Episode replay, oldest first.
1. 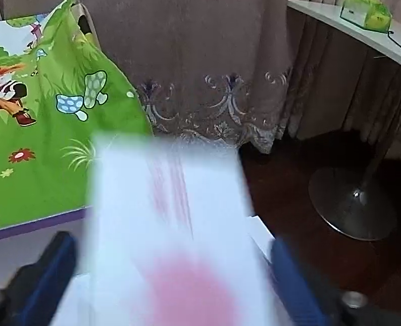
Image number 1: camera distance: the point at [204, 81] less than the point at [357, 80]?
Yep
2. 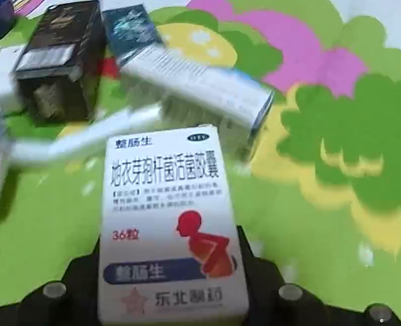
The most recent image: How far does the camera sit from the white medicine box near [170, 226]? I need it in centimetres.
8.9 cm
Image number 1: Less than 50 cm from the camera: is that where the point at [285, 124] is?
Nope
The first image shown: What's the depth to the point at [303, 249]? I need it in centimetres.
105.9 cm
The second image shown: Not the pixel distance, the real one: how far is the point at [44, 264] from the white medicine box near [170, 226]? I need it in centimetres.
6.5 cm
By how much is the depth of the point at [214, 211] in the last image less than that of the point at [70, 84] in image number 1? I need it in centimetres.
35.3 cm
